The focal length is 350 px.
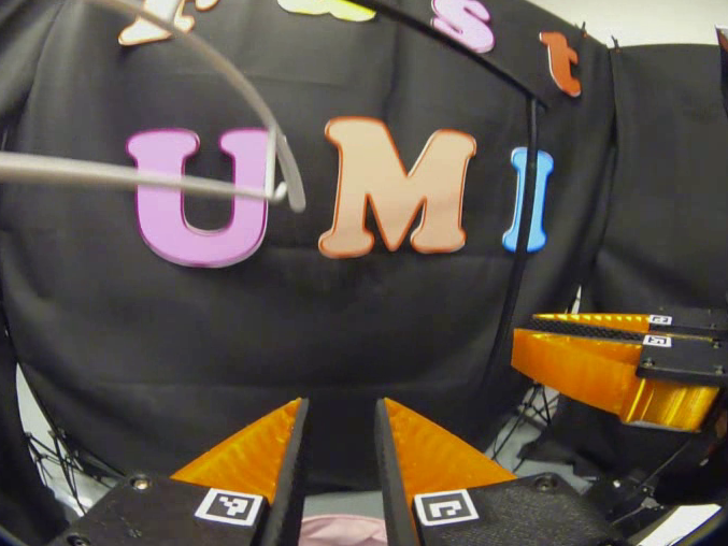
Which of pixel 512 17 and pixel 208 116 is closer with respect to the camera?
pixel 208 116

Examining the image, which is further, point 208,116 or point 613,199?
point 613,199

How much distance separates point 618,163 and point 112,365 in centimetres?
124.4

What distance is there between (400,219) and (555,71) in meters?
0.617

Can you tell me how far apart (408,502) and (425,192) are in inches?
24.41

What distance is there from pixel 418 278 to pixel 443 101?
41.8 centimetres

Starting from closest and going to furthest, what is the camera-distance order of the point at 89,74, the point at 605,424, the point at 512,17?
1. the point at 89,74
2. the point at 512,17
3. the point at 605,424

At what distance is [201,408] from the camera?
2.061ft

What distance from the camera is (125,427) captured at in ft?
1.870

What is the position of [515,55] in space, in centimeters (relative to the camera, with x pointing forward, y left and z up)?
(60.3, -37.1, 57.9)

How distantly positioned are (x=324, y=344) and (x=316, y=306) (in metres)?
0.096

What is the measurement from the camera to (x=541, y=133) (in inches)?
26.11

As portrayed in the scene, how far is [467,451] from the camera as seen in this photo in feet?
0.333

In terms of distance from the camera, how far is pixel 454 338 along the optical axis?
2.451ft

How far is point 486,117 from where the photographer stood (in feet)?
2.118

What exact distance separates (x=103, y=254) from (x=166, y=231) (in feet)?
0.444

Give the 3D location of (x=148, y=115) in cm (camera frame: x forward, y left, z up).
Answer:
(44.0, 36.1, 30.0)

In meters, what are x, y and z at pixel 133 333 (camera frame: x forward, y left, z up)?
(0.534, 0.430, -0.136)

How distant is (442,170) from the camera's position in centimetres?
63.1

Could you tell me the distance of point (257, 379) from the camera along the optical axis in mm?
650

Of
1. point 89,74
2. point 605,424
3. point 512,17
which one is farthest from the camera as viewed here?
point 605,424

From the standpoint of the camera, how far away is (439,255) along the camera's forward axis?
2.279 ft
